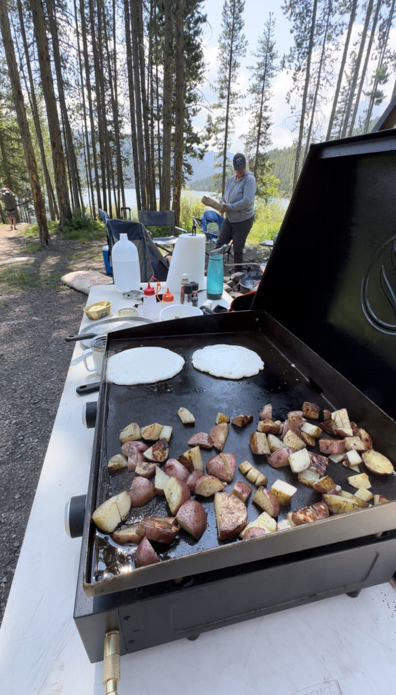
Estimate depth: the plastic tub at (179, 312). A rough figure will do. approximately 134 cm
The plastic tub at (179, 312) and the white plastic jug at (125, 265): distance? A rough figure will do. approximately 49 cm
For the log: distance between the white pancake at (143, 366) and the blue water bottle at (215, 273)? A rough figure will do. approximately 77 cm
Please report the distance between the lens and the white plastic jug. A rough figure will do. approximately 169 cm
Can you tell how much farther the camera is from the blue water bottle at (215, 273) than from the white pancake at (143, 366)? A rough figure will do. approximately 65 cm
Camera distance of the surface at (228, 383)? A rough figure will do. approximately 97 cm
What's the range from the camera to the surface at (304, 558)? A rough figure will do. approximately 59 cm
